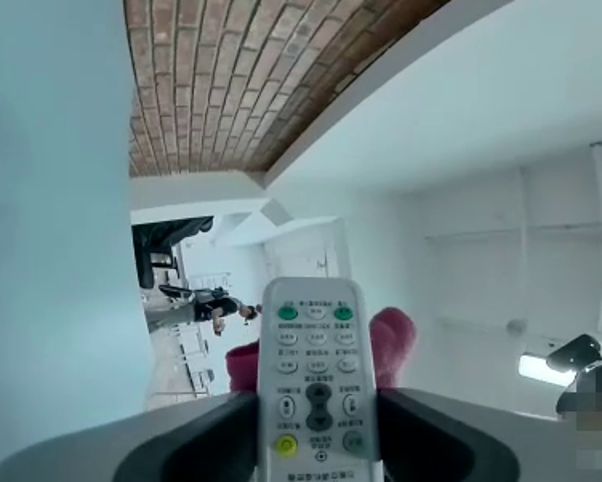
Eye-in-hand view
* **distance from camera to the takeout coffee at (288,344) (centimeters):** Not in frame.
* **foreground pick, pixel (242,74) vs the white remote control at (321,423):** white remote control at (321,423)
